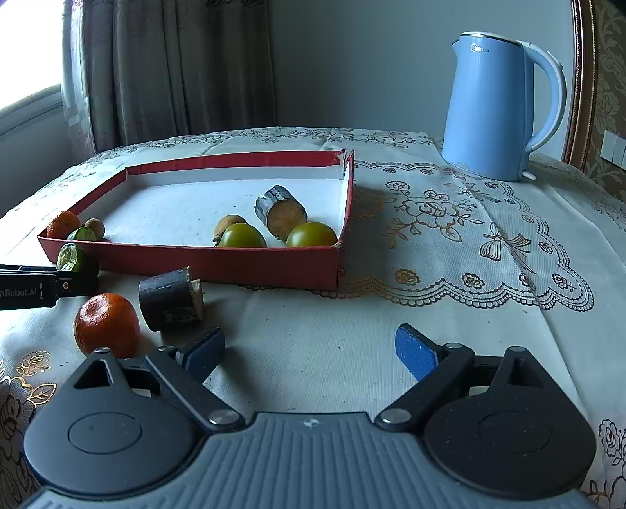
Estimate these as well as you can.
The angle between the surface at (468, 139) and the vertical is 5 deg.
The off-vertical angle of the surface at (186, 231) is 89 deg.
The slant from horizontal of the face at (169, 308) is 64 deg.
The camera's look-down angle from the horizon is 36 deg.
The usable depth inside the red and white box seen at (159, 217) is 0.033 metres.
